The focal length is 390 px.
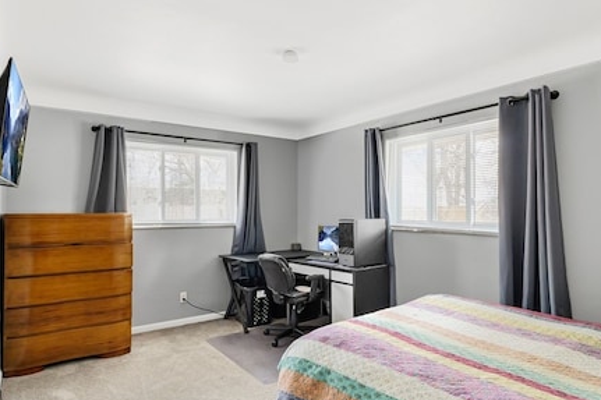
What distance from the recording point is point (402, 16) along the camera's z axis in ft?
7.48

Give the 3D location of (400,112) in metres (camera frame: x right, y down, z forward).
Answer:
(1.01, -0.87, 3.90)

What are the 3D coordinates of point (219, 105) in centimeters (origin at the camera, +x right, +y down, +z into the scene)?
(-86, -102, 425)

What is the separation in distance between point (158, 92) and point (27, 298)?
2.10 m

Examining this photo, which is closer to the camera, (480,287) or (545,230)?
(545,230)

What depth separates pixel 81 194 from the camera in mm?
3957

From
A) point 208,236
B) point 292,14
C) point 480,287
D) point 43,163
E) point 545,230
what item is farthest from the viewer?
point 208,236

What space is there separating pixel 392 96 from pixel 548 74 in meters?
1.40

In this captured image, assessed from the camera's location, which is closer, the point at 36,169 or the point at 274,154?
the point at 36,169

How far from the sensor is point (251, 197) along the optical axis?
4849mm

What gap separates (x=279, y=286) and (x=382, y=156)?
1.68 metres

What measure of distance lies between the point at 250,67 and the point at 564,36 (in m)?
2.20

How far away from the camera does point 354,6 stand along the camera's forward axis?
2177mm

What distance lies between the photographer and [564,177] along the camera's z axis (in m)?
2.74

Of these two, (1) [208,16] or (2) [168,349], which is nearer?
(1) [208,16]

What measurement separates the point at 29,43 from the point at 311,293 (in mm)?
2976

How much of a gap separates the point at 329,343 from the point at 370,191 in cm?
240

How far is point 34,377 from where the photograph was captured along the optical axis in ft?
10.3

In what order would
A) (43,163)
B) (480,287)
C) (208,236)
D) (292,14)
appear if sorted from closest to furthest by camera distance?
(292,14)
(480,287)
(43,163)
(208,236)

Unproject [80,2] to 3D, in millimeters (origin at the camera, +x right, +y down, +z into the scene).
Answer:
(-1191, -1072, 2169)

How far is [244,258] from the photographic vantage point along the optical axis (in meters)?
4.42

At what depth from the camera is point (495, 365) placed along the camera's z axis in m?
1.63

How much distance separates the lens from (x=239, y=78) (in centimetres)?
339
